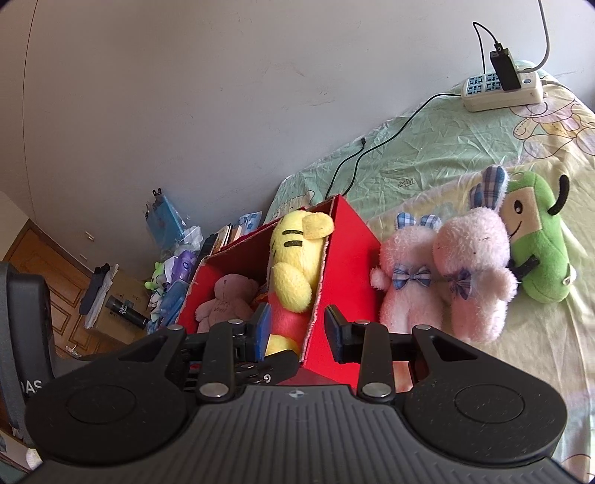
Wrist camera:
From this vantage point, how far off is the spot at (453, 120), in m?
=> about 0.427 m
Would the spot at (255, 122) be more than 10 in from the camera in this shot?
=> yes
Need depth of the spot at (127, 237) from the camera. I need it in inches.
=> about 52.6 in
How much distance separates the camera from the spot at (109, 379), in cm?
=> about 5.1 cm
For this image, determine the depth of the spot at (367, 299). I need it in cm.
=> about 27.8 cm
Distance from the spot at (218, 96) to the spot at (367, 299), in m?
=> about 0.633 m
